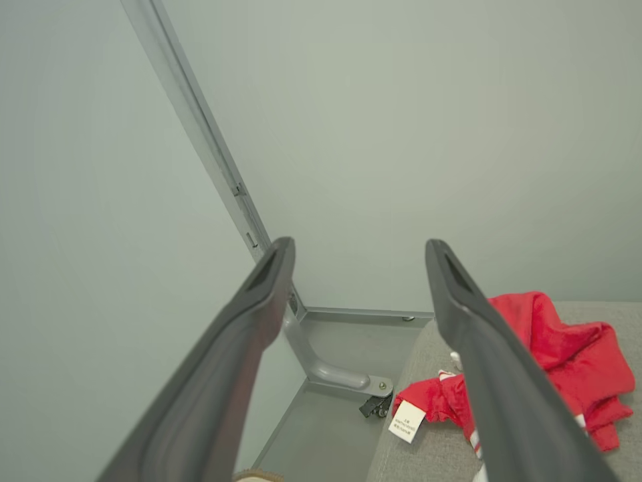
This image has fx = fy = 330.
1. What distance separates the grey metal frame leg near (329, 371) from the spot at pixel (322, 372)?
~16 mm
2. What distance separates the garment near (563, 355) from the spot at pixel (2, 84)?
~659 mm
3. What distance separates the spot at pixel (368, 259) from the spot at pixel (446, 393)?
~548 mm
